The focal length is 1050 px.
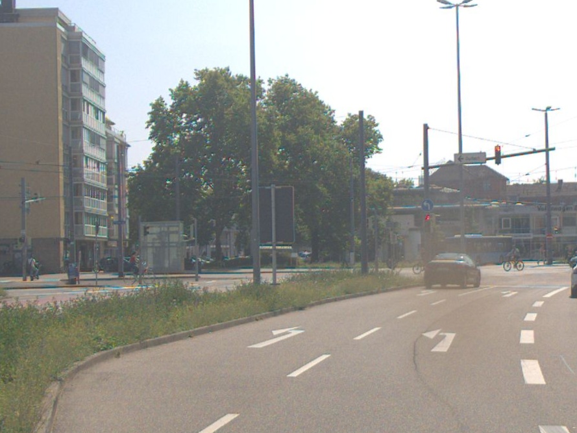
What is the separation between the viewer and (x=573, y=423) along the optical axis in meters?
9.51

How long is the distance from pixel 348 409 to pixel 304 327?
10966mm

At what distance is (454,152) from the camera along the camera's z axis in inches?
1944

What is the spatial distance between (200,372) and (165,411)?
9.98ft

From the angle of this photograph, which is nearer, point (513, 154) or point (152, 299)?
point (152, 299)

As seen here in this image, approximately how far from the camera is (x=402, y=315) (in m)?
25.1

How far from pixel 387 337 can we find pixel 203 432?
1033 centimetres

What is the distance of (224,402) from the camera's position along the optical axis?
35.7 ft

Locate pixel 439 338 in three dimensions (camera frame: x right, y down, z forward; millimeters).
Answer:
(2731, 2109, 18822)

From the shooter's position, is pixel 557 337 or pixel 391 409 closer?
pixel 391 409

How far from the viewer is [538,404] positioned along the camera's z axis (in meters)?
10.7

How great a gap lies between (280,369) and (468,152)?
37.4 metres

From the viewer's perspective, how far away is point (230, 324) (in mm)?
21499

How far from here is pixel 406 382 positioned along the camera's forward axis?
1237cm

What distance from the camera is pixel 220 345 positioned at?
17.4 m

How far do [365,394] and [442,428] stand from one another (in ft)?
7.54

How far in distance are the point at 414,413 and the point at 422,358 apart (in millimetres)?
4837

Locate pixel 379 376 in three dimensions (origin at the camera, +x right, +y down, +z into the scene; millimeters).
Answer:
(1137, 1910, 13016)

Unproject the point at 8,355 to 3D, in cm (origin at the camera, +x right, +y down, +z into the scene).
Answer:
(-311, 147, 1174)

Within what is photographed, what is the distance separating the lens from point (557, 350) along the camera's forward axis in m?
16.6

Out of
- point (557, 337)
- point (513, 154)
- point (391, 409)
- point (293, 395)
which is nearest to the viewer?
point (391, 409)

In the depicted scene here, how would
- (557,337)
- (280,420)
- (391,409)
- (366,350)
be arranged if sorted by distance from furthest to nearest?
(557,337)
(366,350)
(391,409)
(280,420)

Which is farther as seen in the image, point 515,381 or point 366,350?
point 366,350
